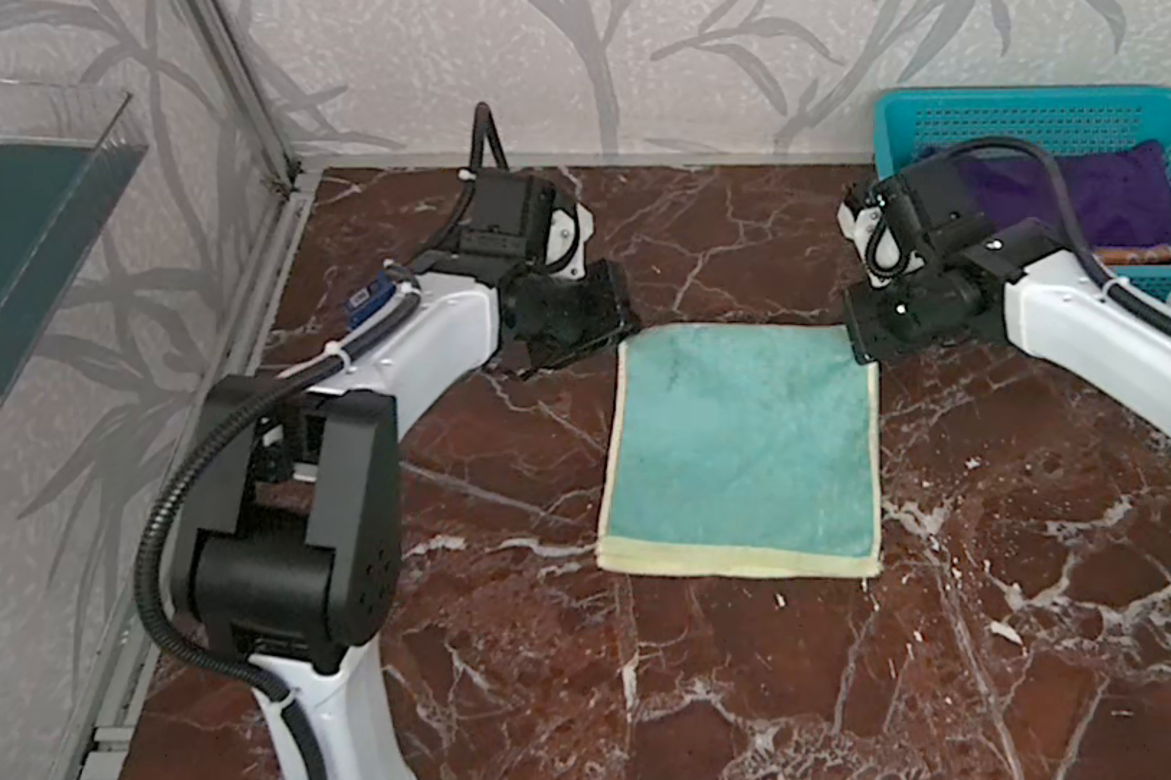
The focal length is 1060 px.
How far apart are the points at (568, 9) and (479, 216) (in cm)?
40.6
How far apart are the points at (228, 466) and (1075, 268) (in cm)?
49.7
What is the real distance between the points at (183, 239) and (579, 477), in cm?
49.6
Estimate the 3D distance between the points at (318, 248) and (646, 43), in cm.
42.9
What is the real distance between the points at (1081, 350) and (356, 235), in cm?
83.9
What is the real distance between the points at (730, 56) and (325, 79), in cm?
45.9
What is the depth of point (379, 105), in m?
1.230
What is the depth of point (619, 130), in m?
1.265
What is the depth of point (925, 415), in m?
1.038
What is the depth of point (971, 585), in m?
0.924
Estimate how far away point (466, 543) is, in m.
0.945
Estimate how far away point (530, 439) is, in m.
1.012
